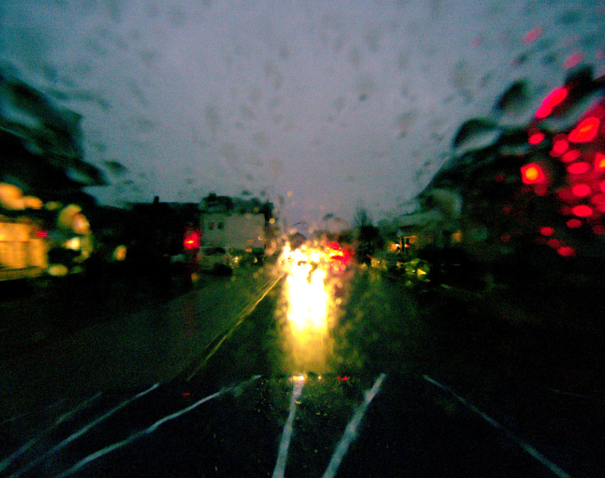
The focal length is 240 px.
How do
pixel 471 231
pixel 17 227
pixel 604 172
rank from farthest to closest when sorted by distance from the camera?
pixel 471 231, pixel 17 227, pixel 604 172

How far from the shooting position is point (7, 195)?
32.8 feet

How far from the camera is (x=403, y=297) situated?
8.76 meters

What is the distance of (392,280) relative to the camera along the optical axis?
45.3 ft

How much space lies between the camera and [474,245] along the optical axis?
17.4m

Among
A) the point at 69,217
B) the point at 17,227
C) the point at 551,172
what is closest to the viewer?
the point at 551,172

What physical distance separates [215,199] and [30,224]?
76.1 ft

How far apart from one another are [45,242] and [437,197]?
84.6ft

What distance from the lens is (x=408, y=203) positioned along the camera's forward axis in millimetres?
24804

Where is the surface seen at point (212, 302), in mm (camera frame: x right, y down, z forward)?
(-2839, 2028, 7535)

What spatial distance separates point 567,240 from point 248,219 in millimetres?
27542

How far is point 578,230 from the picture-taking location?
865 centimetres

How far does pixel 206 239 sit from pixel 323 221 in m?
15.2

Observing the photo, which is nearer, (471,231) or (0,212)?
(0,212)

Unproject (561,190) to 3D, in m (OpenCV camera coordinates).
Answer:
(9.66, -1.80, 9.18)

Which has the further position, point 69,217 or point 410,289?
point 69,217

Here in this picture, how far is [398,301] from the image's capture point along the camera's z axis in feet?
26.0

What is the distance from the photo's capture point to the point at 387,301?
7.87 meters

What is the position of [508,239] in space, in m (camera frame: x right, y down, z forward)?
(12.68, 0.04, 14.95)

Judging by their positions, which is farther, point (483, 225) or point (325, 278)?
point (325, 278)

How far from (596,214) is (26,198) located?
2209 centimetres

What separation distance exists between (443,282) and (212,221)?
26.8 m

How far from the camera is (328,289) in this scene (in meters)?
10.4
